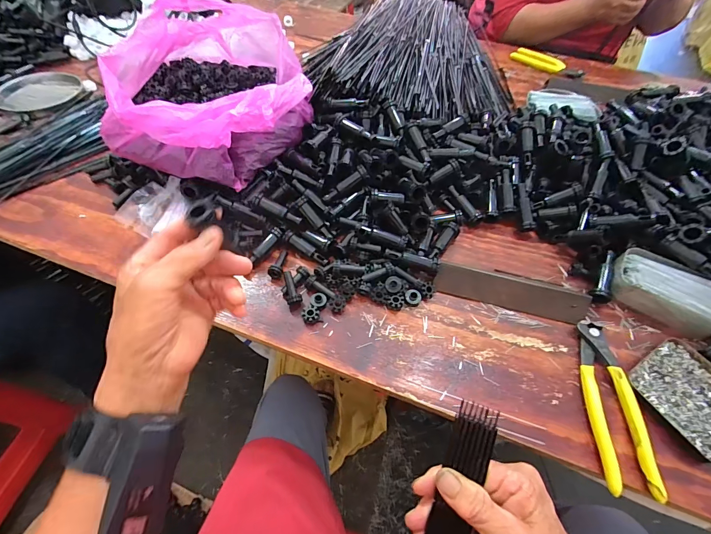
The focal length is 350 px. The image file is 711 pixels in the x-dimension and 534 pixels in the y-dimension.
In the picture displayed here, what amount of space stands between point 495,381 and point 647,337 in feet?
0.634

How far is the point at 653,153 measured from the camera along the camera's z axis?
47.1cm

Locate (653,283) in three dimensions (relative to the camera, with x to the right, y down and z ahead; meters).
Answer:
(0.341, 0.018, 0.398)

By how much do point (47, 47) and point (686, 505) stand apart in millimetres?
1182

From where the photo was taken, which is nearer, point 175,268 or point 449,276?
point 175,268

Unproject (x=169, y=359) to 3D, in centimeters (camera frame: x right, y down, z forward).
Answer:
(-13.4, 6.6, 25.0)

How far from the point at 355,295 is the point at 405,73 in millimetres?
406

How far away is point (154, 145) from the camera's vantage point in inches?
16.87

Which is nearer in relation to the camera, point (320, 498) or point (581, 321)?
point (581, 321)

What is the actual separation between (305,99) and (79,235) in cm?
35.0

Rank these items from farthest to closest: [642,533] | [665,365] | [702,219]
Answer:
1. [642,533]
2. [702,219]
3. [665,365]

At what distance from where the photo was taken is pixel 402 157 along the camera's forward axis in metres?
0.490

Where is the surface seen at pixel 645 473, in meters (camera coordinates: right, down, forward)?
(0.261, 0.186, 0.313)

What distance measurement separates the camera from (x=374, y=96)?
0.543m

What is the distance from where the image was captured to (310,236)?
0.453 metres

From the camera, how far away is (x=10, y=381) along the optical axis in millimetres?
775

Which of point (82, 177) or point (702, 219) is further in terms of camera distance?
point (82, 177)

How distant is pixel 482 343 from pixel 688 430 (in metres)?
0.201

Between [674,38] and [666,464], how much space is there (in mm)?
2660

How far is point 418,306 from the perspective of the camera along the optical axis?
41.2 centimetres

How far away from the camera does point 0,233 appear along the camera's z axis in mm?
452

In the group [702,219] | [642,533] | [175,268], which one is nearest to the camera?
[175,268]

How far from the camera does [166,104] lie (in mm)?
395
